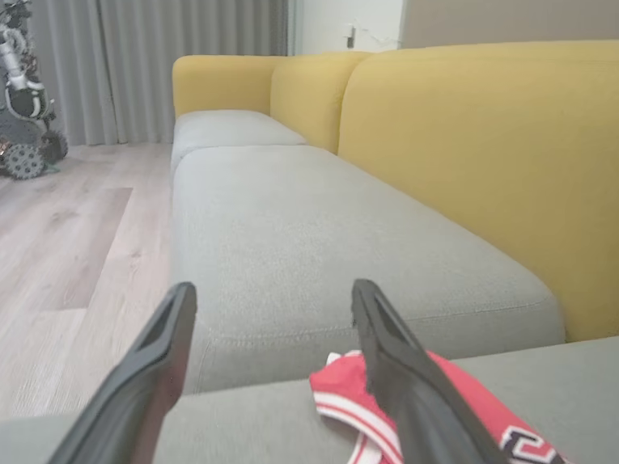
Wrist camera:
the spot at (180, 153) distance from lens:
1.51 meters
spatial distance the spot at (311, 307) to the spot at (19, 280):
1.11 meters
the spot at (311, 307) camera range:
0.50 meters
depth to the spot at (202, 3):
3.07 meters
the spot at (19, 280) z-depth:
1.14 meters
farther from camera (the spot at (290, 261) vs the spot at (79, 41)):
The spot at (79, 41)
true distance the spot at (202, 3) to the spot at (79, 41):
0.97 meters
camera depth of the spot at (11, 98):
2.15 meters
